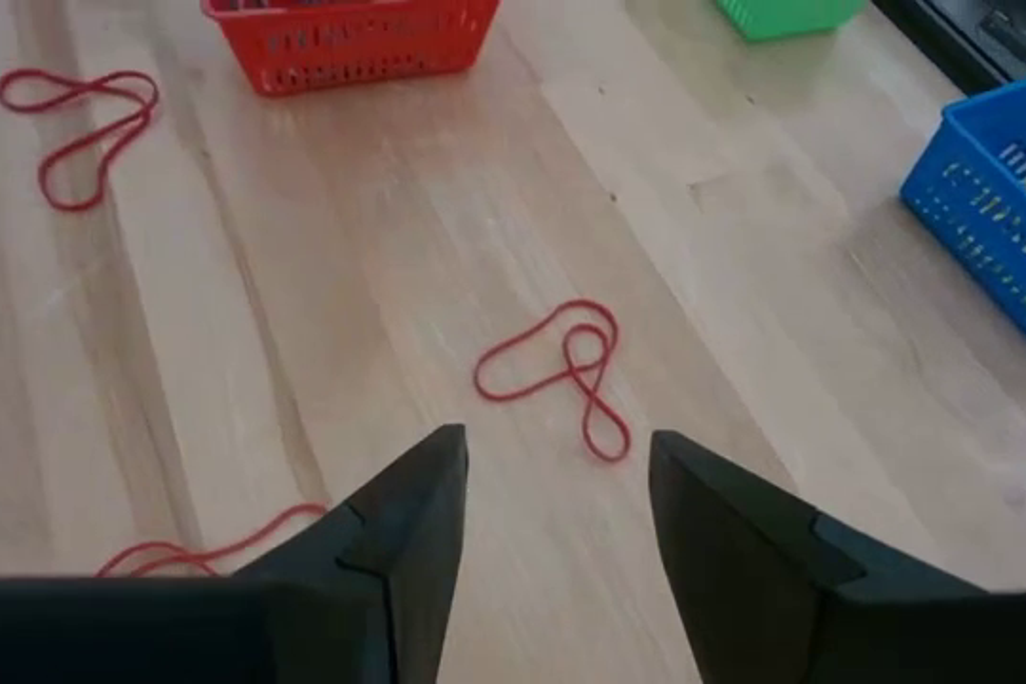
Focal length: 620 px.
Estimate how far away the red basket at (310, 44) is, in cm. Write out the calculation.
Real span: about 13.0 cm
Opposite edges: (232, 48), (479, 48)
Span in the image = 479 - 232 = 247 px
Depth = focal length * real span / span in the image = 620 * 13.0 / 247 = 32.6 cm
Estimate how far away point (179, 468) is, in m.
0.236
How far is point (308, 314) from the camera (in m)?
0.275
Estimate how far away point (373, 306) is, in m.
0.282
